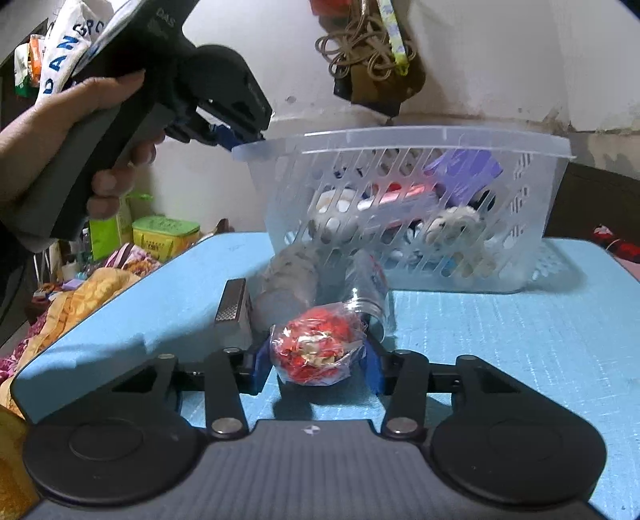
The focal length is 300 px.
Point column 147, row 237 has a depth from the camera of 0.99 m.
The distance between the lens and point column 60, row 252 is 1.08 m.
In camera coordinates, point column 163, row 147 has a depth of 1.02 m.
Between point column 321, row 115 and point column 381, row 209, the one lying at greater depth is point column 321, row 115.
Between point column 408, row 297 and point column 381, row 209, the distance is 0.07 m.
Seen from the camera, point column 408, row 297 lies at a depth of 0.23 m.
